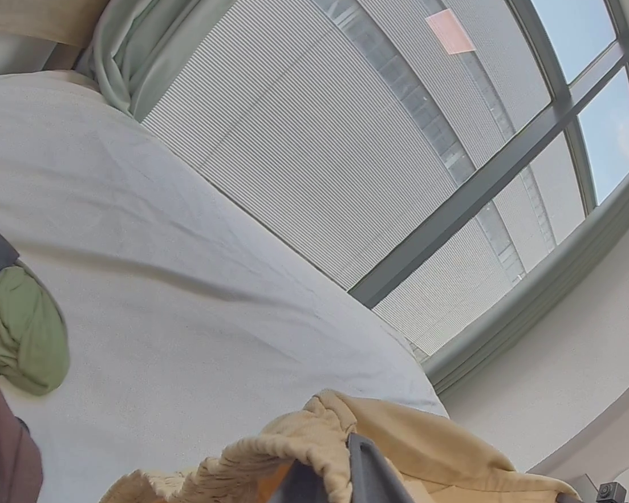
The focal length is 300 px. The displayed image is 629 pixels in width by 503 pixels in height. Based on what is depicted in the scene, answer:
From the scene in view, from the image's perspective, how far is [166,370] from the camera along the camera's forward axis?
0.346m

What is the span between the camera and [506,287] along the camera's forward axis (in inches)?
66.34

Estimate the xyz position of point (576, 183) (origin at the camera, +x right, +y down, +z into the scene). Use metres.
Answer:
(1.678, -0.486, 1.487)

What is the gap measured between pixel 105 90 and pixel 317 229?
1.006m

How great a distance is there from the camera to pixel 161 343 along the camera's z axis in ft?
1.226

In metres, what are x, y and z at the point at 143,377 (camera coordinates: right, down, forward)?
(-0.210, 0.147, 0.312)

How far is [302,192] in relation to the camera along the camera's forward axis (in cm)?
129.3

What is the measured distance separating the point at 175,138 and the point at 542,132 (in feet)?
5.676

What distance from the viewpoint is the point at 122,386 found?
0.282 m

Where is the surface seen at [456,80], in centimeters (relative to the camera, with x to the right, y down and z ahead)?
(62.9, -79.6, 117.1)

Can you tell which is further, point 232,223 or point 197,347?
point 232,223

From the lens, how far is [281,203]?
1.294 metres

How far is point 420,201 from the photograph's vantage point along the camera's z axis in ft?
4.708

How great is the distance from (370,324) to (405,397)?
1.426 ft

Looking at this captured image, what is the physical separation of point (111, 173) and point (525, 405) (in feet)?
7.604

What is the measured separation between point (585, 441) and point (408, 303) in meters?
1.728

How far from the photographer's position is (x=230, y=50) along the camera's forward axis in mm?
970

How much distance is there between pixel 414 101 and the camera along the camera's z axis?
119.4cm

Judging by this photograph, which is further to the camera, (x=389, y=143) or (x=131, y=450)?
(x=389, y=143)

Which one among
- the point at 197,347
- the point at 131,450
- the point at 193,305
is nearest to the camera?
the point at 131,450

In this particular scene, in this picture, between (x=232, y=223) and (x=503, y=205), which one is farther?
(x=503, y=205)

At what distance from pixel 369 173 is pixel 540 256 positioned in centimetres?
132.8

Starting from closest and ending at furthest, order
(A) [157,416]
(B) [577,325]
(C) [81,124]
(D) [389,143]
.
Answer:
1. (A) [157,416]
2. (C) [81,124]
3. (D) [389,143]
4. (B) [577,325]
